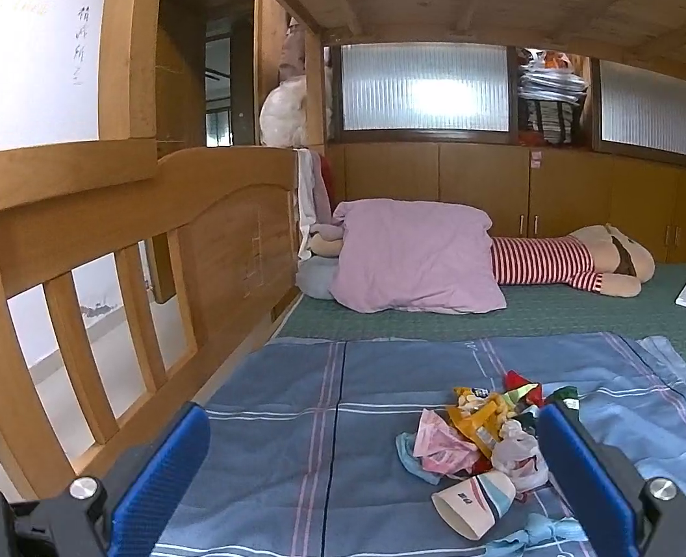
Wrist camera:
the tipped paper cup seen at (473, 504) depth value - 0.398 m
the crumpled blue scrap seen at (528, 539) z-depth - 0.345 m
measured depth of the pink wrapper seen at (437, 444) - 0.479 m
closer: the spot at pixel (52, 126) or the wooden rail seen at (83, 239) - The wooden rail seen at (83, 239)
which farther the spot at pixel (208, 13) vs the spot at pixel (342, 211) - The spot at pixel (208, 13)
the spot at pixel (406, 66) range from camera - 1.489 m
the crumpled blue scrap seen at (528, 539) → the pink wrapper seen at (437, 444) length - 0.177 m
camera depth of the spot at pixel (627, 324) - 0.881 m
